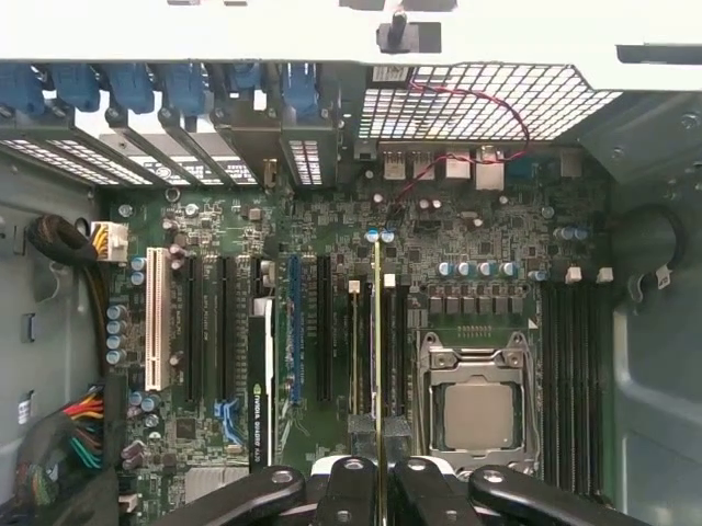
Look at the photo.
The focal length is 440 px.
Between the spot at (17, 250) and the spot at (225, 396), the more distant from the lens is the spot at (225, 396).
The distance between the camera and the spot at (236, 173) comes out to 24.9 cm.
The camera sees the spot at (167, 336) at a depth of 26.4 cm.
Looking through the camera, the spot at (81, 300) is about 25.6 cm away.
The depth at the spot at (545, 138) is 24.4 cm.
